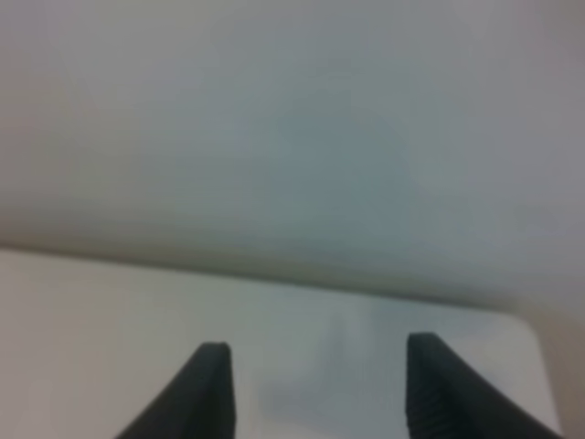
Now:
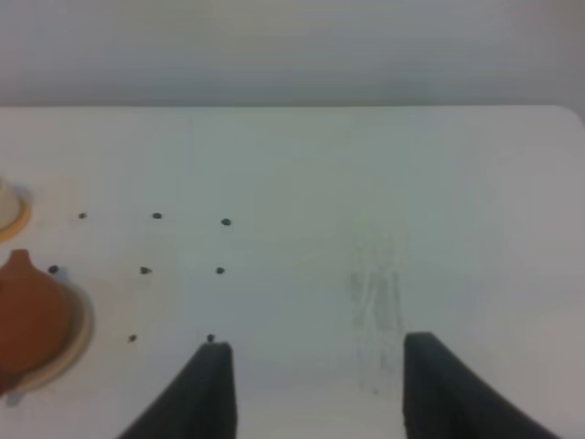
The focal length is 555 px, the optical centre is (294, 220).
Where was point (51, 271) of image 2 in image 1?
out of view
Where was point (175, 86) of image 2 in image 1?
[22, 215]
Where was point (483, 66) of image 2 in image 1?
[429, 252]
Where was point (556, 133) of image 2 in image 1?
[502, 358]
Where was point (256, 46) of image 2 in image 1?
[140, 193]
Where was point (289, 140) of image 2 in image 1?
[169, 333]
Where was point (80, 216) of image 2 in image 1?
out of view
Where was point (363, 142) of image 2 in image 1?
[268, 347]
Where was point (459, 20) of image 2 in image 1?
[409, 210]
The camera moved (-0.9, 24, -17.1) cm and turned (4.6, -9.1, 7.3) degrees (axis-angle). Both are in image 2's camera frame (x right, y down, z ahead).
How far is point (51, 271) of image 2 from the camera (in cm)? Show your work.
Match in image 1: out of view, so can't triangulate
Depth ≈ 52.8 cm
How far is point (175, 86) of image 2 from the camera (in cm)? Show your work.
Match in image 1: (22, 215)
Lens distortion: small
Corrected for the turn = (22, 215) rotated by (-4.6, 9.1, -7.3) degrees = (127, 286)
Disparity in y = 286 - 86 = 200 px
Pixels from centre = 286 - 220 = 66 px
Depth = (focal length · move down - pixels from centre · move ahead) / disparity = (555 · 24 - 66 · (-17.1)) / 200 = (13320 - (-1128.6)) / 200 = 14448.6 / 200 = 72.2 cm
